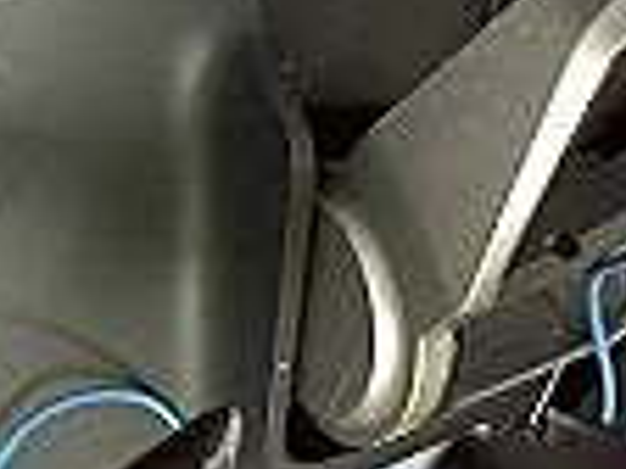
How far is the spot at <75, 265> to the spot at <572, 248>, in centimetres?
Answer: approx. 17.7 centimetres
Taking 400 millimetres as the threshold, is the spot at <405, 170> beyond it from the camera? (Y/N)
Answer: N
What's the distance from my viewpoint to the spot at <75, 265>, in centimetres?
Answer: approx. 19.6 centimetres
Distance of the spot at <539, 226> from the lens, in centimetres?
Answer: approx. 15.2 centimetres
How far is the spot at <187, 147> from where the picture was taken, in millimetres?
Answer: approx. 206 millimetres
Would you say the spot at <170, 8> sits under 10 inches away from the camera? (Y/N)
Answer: Y
